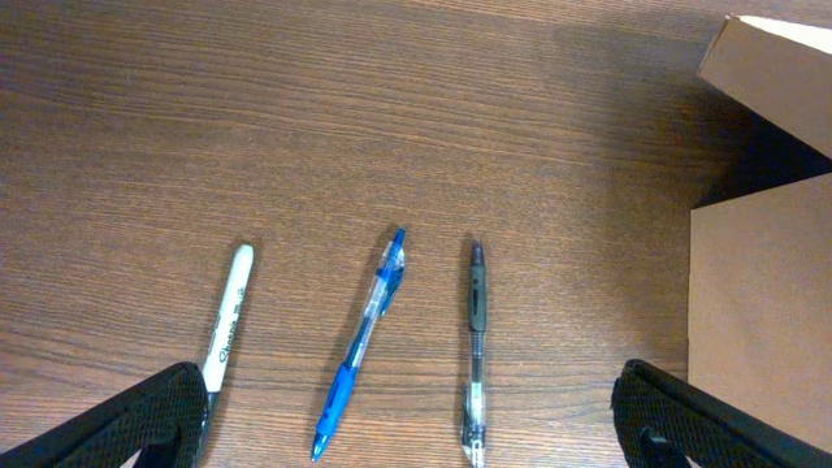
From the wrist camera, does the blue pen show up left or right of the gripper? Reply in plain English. My answer: left.
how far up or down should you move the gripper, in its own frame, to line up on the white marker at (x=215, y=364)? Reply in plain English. You'd move 0.100 m down.
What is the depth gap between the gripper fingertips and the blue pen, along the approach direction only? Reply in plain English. About 0.155 m along the axis.
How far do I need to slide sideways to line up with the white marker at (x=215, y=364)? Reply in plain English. About 0.115 m to the left.
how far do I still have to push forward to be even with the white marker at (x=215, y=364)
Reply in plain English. About 0.113 m, forward only.
